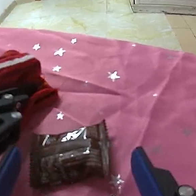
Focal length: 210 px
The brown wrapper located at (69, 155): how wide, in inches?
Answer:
1.6 inches or so.
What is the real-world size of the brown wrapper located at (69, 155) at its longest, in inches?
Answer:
I'd put the brown wrapper located at (69, 155) at 2.4 inches.
